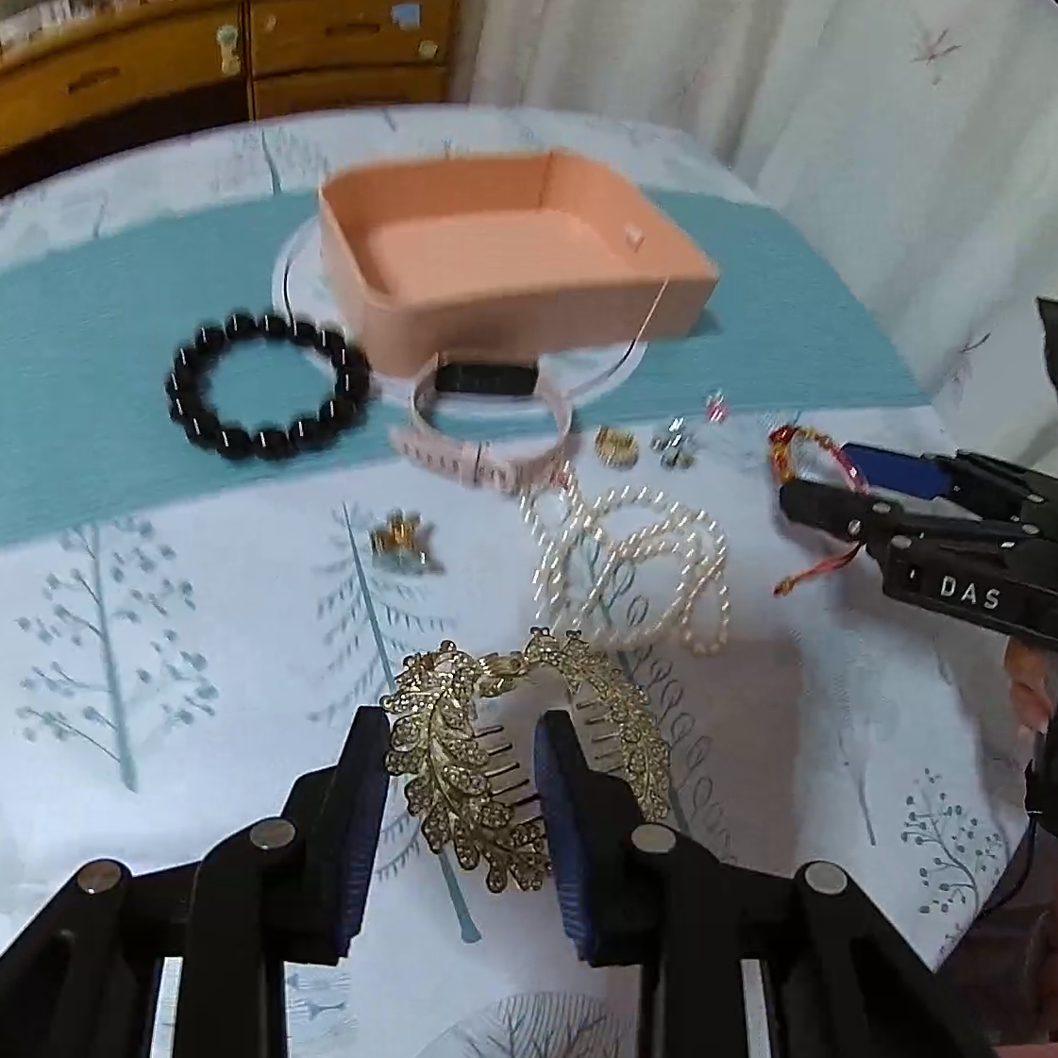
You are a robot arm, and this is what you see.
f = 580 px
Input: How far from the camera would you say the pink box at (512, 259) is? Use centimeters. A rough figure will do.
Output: roughly 30 cm
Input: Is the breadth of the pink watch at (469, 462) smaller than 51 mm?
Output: no
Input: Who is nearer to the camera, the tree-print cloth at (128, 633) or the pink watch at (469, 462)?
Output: the tree-print cloth
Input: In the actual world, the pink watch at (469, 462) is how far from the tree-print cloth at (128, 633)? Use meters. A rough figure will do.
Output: roughly 0.15 m
